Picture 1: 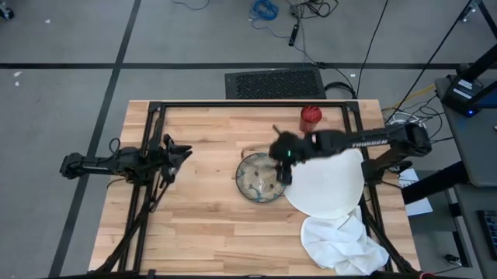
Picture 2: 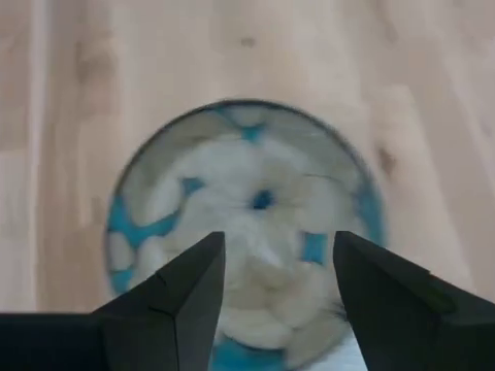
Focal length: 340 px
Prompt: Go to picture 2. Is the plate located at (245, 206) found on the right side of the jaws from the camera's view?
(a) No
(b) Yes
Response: a

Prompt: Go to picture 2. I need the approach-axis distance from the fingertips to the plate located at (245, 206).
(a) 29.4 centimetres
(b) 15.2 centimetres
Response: b

